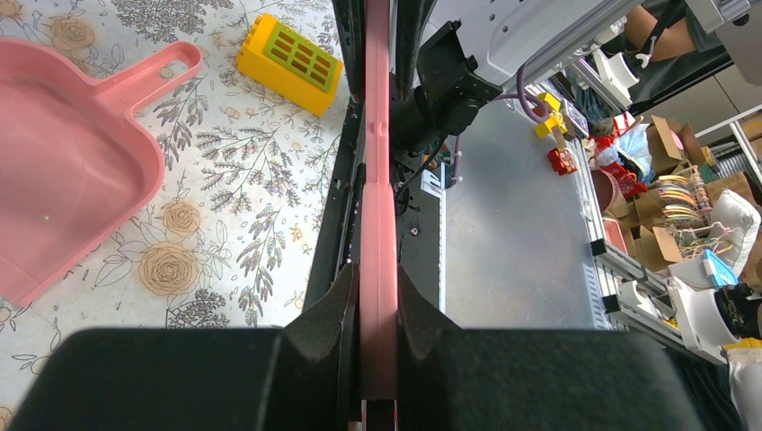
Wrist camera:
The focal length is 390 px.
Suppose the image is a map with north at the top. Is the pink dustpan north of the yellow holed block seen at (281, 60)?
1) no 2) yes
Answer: 1
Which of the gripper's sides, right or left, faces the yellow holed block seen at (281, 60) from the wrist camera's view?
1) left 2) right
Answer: 1
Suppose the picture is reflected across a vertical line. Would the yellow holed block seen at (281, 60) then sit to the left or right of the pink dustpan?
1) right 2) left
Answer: 2
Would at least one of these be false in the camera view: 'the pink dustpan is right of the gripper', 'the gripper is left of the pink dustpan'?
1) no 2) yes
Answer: 2
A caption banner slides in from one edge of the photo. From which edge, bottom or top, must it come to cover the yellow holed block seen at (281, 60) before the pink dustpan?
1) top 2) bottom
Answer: 1
